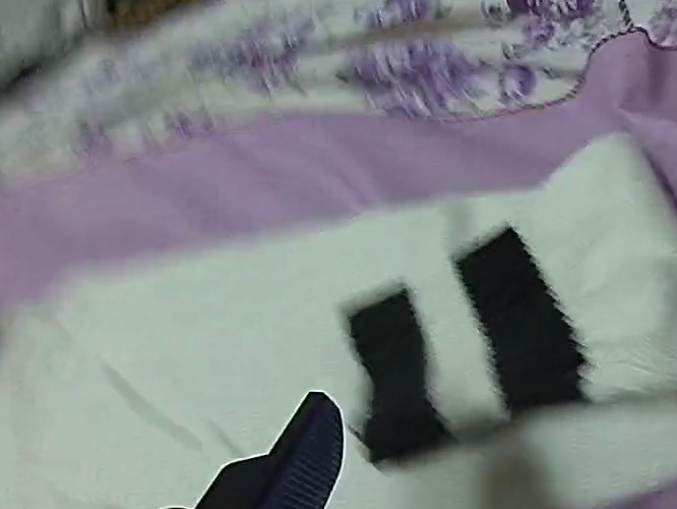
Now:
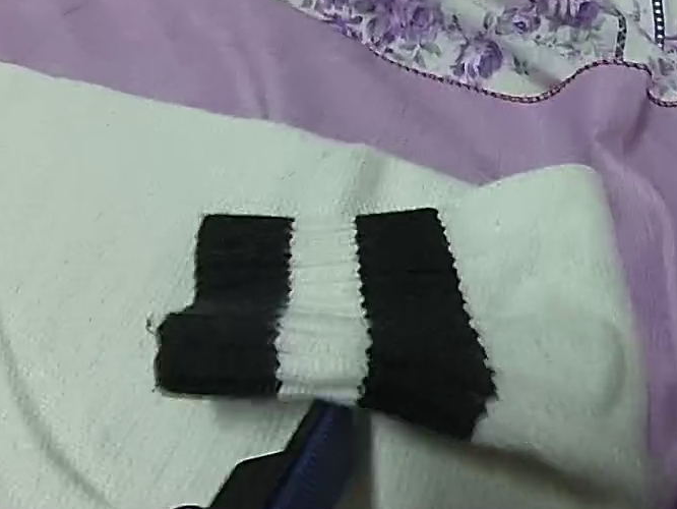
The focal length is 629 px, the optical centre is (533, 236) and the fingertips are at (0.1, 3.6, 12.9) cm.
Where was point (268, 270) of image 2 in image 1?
[408, 335]
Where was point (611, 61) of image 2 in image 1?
[617, 33]
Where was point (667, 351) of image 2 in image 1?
out of view
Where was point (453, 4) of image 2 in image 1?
[474, 51]
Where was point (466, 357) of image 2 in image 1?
[563, 338]
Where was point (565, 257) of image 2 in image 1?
[621, 219]
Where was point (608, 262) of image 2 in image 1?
[657, 207]
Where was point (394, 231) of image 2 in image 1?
[489, 260]
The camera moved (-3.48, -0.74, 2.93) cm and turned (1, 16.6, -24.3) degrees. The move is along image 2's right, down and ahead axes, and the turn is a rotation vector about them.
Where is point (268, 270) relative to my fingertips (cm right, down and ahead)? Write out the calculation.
In image 1: (408, 335)
Lens distortion: too large to triangulate
Estimated depth ≈ 13.5 cm
Right of the camera ≈ -6.1 cm
Down from the camera ≈ 0.8 cm
Offset = (right, down, depth) − fingertips = (-6.1, 0.8, 13.5) − (0.1, 3.6, 12.9) = (-6.2, -2.8, 0.6) cm
Between the fingers? no
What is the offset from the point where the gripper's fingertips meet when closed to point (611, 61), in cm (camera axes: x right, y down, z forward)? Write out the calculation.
In image 1: (617, 33)
Lens distortion: small
Corrected for the turn = (617, 33) rotated by (-1, -16.6, 24.3) degrees = (512, 61)
Disparity in x = 512 − 611 = -99 px
Pixels from centre = 512 − 533 = -21 px
Depth = (focal length × move right − pixels from centre × move ahead) / disparity = (629 × (-3.48) − (-21) × 2.93) / (-99) = (-2188.92 − (-61.53)) / (-99) = -2127.39 / (-99) = 21.5 cm
Right of the camera ≈ 2.8 cm
Down from the camera ≈ -6.2 cm
Offset = (right, down, depth) − fingertips = (2.8, -6.2, 21.5) − (0.1, 3.6, 12.9) = (2.7, -9.8, 8.6) cm
Between the fingers? no
